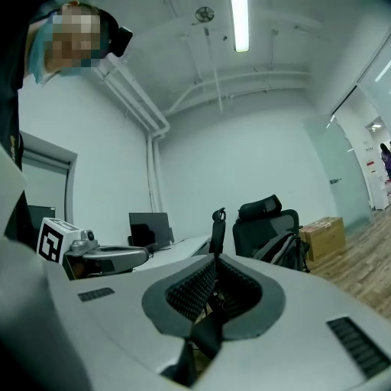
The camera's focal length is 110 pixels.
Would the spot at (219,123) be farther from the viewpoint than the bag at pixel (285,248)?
yes
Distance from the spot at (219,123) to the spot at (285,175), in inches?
64.7 inches
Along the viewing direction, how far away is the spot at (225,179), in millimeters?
1872 millimeters
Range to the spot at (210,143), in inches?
81.3 inches
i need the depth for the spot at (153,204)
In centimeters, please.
181.5 centimeters
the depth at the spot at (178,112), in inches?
96.8 inches
